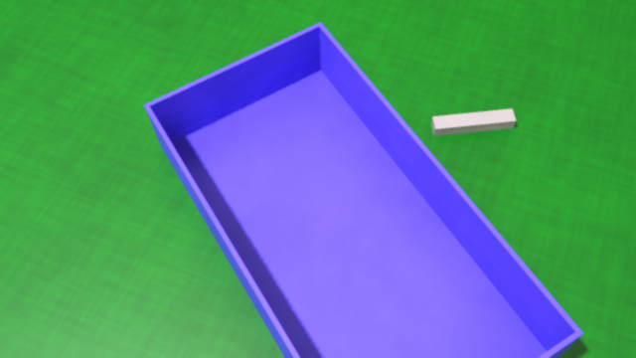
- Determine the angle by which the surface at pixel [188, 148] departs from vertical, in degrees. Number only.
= 90
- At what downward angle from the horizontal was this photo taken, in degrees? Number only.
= 59
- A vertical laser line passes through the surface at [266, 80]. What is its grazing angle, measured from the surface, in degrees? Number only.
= 0
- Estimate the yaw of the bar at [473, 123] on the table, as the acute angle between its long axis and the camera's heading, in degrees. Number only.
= 87
